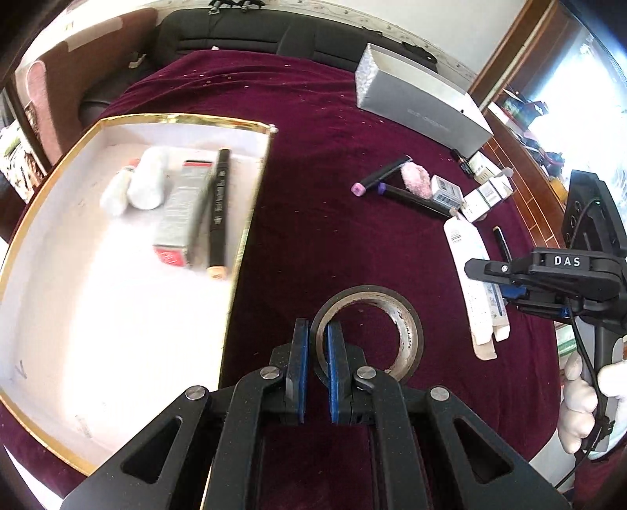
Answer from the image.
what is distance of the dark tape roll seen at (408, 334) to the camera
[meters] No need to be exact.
0.11 meters

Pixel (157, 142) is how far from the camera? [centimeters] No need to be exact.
21 centimeters

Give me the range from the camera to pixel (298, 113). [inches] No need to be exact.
12 inches

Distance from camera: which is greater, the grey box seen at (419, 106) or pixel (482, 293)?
the grey box seen at (419, 106)

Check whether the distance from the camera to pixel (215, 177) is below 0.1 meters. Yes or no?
no

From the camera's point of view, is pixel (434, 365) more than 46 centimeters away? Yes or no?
no

